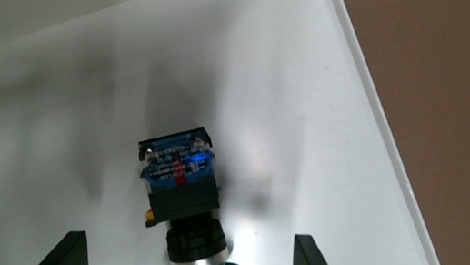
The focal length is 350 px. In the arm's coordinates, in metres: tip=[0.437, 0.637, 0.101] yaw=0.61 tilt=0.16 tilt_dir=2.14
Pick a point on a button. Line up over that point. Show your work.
Button: pixel (185, 205)
Where the gripper would land: (193, 241)
Error right in the picture: about -0.003 m
Error up in the picture: about 0.017 m
Picture right, in the arm's axes = (cos(yaw), sin(yaw)) = (cos(0.61), sin(0.61)) = (0.820, 0.573)
Picture up, in the arm's axes = (-sin(yaw), cos(yaw)) = (-0.573, 0.820)
Move = error right * picture right + error up * picture up = -0.003 * (0.820, 0.573) + 0.017 * (-0.573, 0.820) = (-0.012, 0.012) m
New position = tip + move = (0.437, 0.637) + (-0.012, 0.012) = (0.425, 0.649) m
Length of the move = sqrt((-0.012)^2 + 0.012^2) = 0.017 m
Lined up before moving (within 0.02 m)? 0.017 < 0.02, so yes
